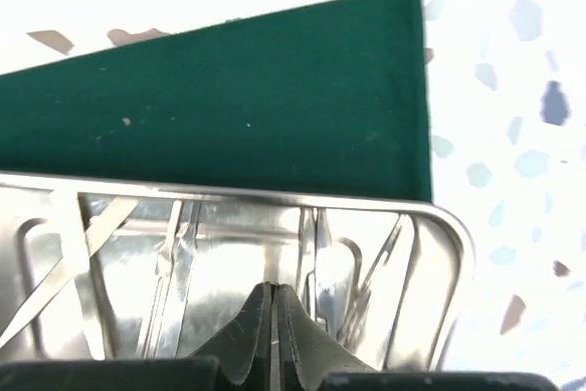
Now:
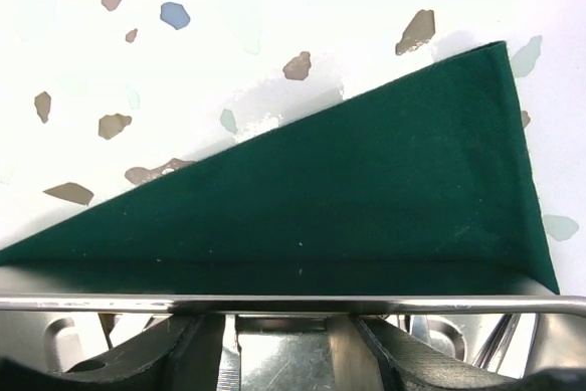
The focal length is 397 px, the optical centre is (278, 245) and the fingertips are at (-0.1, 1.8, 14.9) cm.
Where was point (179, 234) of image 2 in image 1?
[147, 95]
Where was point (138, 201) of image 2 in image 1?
[115, 60]
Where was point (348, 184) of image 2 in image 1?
[294, 77]
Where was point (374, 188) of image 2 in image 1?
[313, 85]
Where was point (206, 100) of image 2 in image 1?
out of view
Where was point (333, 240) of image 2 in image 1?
[274, 126]
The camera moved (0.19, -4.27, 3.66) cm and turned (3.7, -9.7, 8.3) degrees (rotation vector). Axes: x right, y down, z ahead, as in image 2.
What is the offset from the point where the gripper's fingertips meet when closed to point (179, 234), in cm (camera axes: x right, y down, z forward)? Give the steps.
Match in image 1: (147, 95)
Lens distortion: small
With the camera's turn undone = (147, 95) rotated by (-3.7, 9.7, -8.3) degrees = (203, 144)
Parallax in y = 144 - 234 = -90 px
Pixels from centre = 144 - 245 = -101 px
Depth = (focal length × move down - pixels from centre × move ahead) / parallax = (397 × (-4.27) - (-101) × 3.66) / (-90) = (-1695.19 - (-369.66)) / (-90) = -1325.53 / (-90) = 14.7 cm
Right of the camera = (x - centre x) × depth / focal length = (179 - 278) × 14.7 / 397 = -3.7 cm
Down from the camera = (y - centre y) × depth / focal length = (234 - 245) × 14.7 / 397 = -0.4 cm
From the fingertips = (right, down, depth) - fingertips = (-3.7, -0.4, 14.7) - (-0.1, 1.8, 14.9) = (-3.6, -2.2, -0.2) cm
Is that point where the fingertips would close? no
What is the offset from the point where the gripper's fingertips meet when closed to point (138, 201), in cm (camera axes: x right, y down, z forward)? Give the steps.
Match in image 1: (115, 60)
Lens distortion: small
With the camera's turn undone = (115, 60) rotated by (-3.7, 9.7, -8.3) degrees = (171, 118)
Parallax in y = 118 - 201 = -83 px
Pixels from centre = 118 - 245 = -127 px
Depth = (focal length × move down - pixels from centre × move ahead) / parallax = (397 × (-4.27) - (-127) × 3.66) / (-83) = (-1695.19 - (-464.82)) / (-83) = -1230.37 / (-83) = 14.8 cm
Right of the camera = (x - centre x) × depth / focal length = (138 - 278) × 14.8 / 397 = -5.2 cm
Down from the camera = (y - centre y) × depth / focal length = (201 - 245) × 14.8 / 397 = -1.6 cm
From the fingertips = (right, down, depth) - fingertips = (-5.2, -1.6, 14.8) - (-0.1, 1.8, 14.9) = (-5.1, -3.4, -0.1) cm
Is that point where the fingertips would close? no
